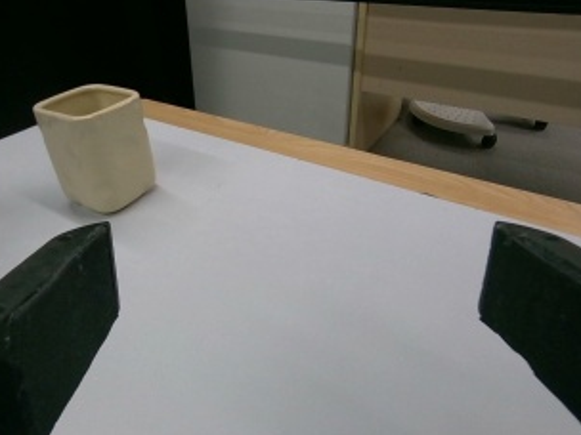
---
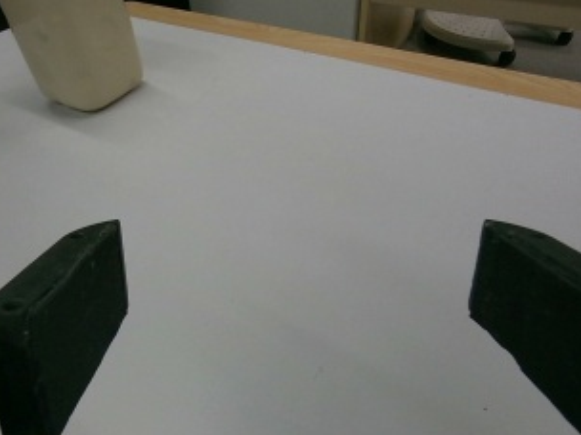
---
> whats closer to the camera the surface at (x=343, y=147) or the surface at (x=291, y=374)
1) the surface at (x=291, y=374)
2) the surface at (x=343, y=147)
1)
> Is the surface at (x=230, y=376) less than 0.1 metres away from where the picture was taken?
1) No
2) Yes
1)
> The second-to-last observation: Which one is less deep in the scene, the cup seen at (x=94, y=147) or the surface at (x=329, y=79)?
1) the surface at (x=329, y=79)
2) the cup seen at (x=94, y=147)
2)
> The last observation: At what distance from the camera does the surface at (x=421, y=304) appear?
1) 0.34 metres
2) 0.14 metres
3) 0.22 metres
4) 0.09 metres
3)
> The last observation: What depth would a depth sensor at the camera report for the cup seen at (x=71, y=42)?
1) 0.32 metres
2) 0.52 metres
1)
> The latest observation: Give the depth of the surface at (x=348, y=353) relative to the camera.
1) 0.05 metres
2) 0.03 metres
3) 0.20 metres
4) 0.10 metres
3)
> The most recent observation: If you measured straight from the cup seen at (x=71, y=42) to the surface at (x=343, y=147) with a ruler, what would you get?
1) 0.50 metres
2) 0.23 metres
2)
